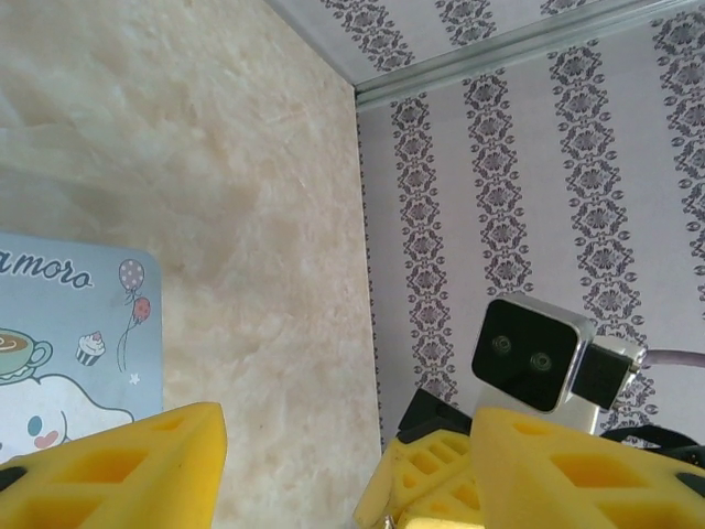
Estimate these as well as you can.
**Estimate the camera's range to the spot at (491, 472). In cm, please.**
8.3 cm

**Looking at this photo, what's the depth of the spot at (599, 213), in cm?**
62.7 cm

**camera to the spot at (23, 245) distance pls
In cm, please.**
18.8 cm

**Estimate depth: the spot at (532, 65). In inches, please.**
27.1 in

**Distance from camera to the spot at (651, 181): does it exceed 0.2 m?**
yes

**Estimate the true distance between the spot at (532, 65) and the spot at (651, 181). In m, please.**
0.256 m

